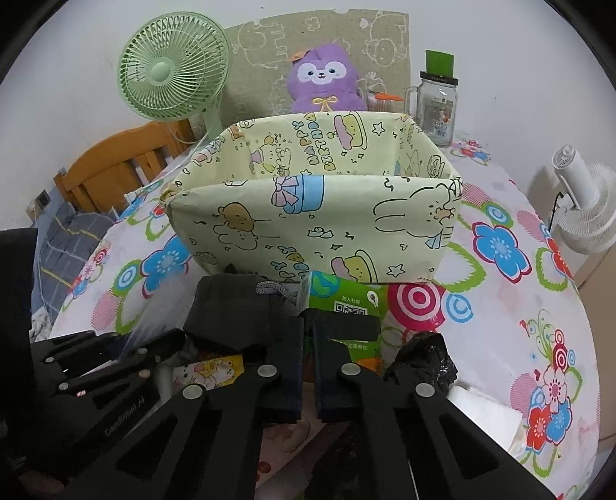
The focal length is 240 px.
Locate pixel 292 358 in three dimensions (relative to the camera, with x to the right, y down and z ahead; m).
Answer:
(-0.006, 0.036, 0.086)

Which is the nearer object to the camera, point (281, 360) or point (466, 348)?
point (281, 360)

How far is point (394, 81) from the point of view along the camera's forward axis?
380 mm

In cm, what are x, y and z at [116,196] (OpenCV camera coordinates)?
(-76.1, -26.8, 69.9)

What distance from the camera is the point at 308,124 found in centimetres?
22.4

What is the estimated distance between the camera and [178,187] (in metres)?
0.15

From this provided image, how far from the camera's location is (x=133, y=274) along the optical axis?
238 mm

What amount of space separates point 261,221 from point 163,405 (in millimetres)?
111

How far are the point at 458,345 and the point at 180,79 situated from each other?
48.3 cm

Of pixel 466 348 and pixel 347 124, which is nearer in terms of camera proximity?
pixel 466 348

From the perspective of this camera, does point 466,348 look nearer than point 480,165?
Yes

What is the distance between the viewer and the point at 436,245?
0.14 m

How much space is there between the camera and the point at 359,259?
16.0 centimetres

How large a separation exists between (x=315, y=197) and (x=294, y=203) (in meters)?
0.01

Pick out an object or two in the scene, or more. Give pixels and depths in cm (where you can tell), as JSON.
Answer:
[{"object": "purple plush", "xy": [325, 81], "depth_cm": 33.3}, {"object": "crumpled black bag", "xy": [427, 362], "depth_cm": 11.1}, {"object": "pale yellow cartoon-print box", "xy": [308, 215], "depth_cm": 13.2}, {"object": "glass jar", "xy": [437, 108]}, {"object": "green tissue pack", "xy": [347, 304], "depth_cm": 14.5}, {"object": "white fan", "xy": [585, 208]}]

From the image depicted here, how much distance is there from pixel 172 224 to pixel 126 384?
111 mm

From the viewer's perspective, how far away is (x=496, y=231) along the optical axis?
0.21 m

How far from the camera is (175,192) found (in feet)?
0.46
